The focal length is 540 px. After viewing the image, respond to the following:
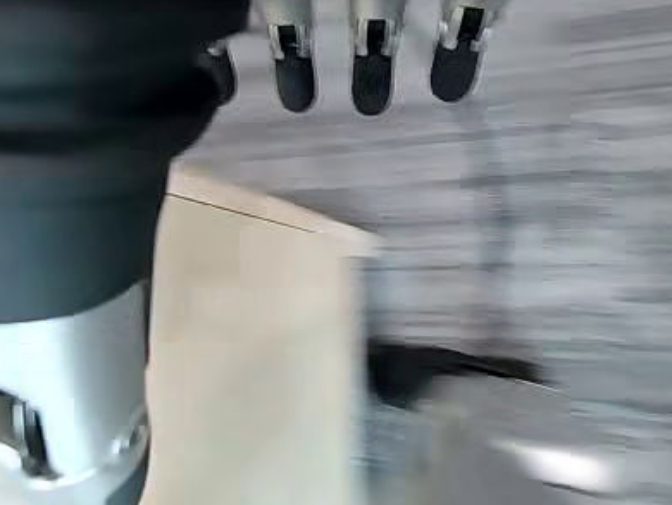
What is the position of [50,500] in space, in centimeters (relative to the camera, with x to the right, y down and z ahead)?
(-4.0, 3.4, 7.6)

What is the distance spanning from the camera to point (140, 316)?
71 millimetres

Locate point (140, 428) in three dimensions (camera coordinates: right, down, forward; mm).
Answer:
(-29, 26, 81)

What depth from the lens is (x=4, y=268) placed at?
5.6cm

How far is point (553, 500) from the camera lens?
221mm

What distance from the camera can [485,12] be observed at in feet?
0.445

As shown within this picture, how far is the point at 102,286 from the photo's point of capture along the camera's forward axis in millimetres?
62

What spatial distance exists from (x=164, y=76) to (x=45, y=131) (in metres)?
0.012

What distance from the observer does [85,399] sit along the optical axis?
0.222ft

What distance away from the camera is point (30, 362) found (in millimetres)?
62

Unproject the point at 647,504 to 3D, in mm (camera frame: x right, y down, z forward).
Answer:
(250, 202, 454)

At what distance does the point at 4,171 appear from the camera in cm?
5.0

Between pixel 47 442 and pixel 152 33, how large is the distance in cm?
5.3

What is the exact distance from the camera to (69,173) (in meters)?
0.053

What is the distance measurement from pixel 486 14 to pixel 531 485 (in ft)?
0.630

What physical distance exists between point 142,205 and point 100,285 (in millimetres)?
10
